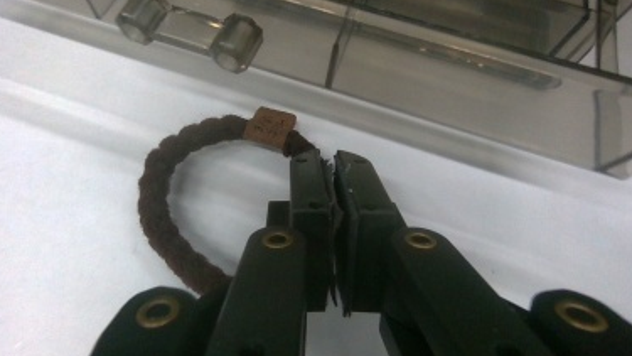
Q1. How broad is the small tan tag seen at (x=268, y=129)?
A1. 0.5 in, roughly.

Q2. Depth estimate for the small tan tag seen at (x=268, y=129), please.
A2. Close to 4.1 in.

